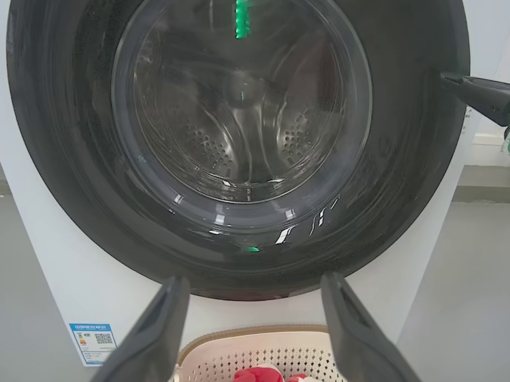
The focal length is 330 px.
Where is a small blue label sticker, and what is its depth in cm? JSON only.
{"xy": [94, 339], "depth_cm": 56.9}
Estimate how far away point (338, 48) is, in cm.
34.3
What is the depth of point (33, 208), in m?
0.427
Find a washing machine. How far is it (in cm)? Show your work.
Location: (225, 121)
Endpoints: (7, 178), (463, 156)
Size in the image = √((463 − 7)² + (178 − 156)²) = 457 px
Real size ≈ 57.1 cm
Distance = focal length × real size ÷ size in the image = 330 × 57.1 ÷ 457 = 41.2 cm
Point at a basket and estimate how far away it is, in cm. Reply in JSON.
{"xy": [289, 346], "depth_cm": 55.7}
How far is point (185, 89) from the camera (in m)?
0.397
